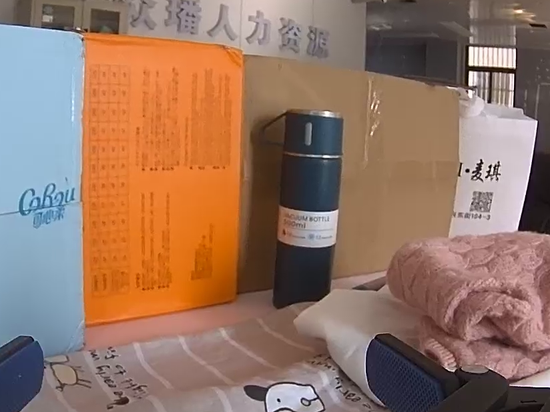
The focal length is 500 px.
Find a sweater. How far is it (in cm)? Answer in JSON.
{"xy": [505, 294], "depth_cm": 31.0}
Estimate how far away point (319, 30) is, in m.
5.638
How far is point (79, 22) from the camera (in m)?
3.564
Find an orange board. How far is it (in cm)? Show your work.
Position in the image: (161, 186)
Edges: (157, 314), (165, 40)
Span in the image = sqrt((165 - 157)**2 + (314 - 40)**2) = 274 px
Real span ~ 28.6 cm
Distance = focal length * real span / span in the image = 500 * 28.6 / 274 = 52.2 cm
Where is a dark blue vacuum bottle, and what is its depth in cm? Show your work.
Position in the image: (305, 206)
Edges: (302, 302), (315, 111)
Span in the image = sqrt((315 - 302)**2 + (302 - 111)**2) = 191 px
Real span ~ 20.9 cm
Distance = focal length * real span / span in the image = 500 * 20.9 / 191 = 54.7 cm
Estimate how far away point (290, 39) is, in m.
5.398
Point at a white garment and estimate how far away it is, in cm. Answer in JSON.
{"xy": [352, 317], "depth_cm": 40.5}
